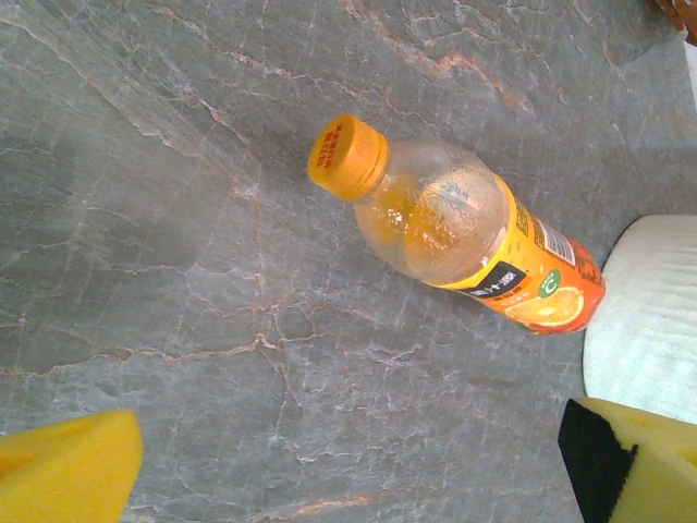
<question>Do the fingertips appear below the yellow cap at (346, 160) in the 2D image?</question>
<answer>yes</answer>
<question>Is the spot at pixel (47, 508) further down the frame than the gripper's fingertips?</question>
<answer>yes</answer>
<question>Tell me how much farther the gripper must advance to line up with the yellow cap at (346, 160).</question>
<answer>about 88 millimeters</answer>
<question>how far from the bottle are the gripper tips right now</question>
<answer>about 103 millimeters</answer>
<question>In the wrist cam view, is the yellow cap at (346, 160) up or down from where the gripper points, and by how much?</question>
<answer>up by 37 millimeters</answer>
